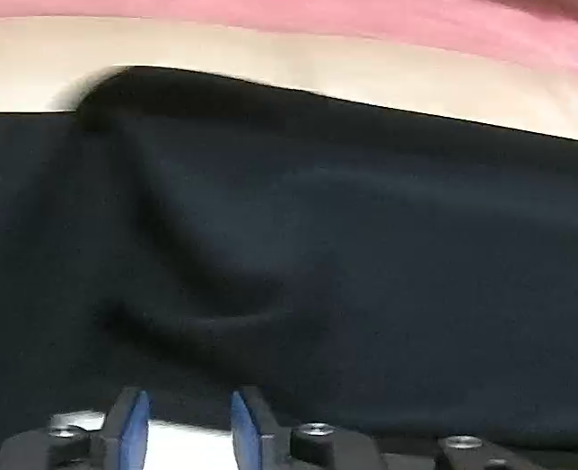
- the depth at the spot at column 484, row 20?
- ~49 cm
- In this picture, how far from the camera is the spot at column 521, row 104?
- ~44 cm
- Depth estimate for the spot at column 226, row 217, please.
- ~29 cm
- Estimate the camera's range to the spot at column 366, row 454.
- ~10 cm
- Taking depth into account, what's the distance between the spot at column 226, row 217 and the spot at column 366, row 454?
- ~20 cm
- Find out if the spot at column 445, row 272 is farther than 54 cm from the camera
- no
